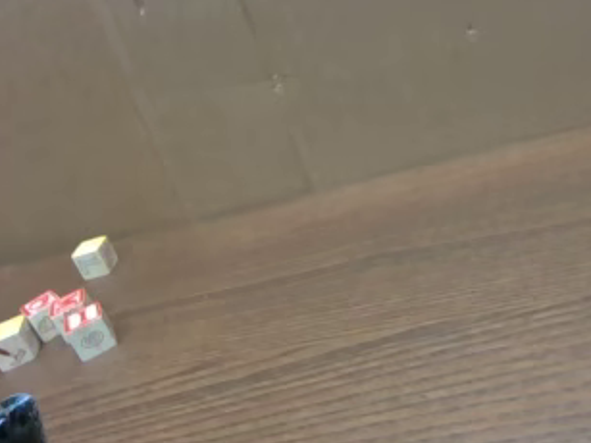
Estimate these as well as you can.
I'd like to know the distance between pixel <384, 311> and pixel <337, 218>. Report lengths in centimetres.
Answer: 16.7
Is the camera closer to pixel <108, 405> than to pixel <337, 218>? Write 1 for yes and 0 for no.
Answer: 1
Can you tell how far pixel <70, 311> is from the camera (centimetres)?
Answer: 53.6
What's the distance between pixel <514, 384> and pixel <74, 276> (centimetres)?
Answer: 50.0
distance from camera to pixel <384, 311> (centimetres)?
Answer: 43.6
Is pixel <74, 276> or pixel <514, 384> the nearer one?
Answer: pixel <514, 384>
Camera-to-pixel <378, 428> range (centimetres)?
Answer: 34.4
